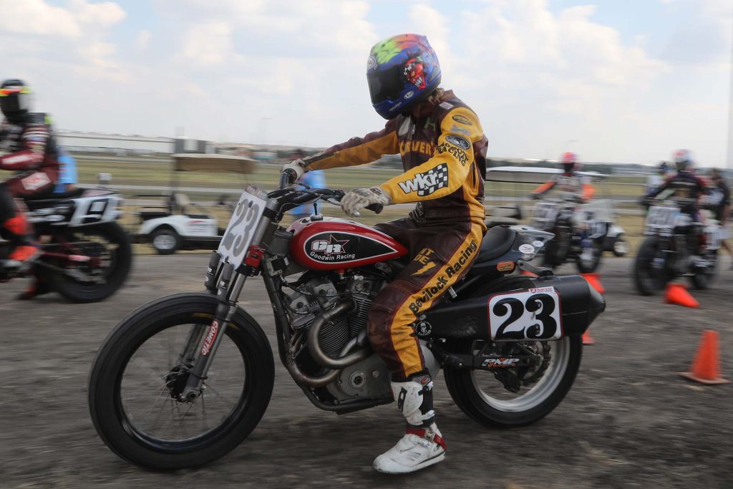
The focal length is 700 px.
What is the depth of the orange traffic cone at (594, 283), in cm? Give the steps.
Endpoints: (584, 273), (603, 293)
True span ~ 32.9 cm
Apparent span = sqrt((603 - 584)**2 + (293 - 273)**2) = 28 px
Distance = focal length * true span / apparent span = 700 * 32.9 / 28 = 822.5 cm
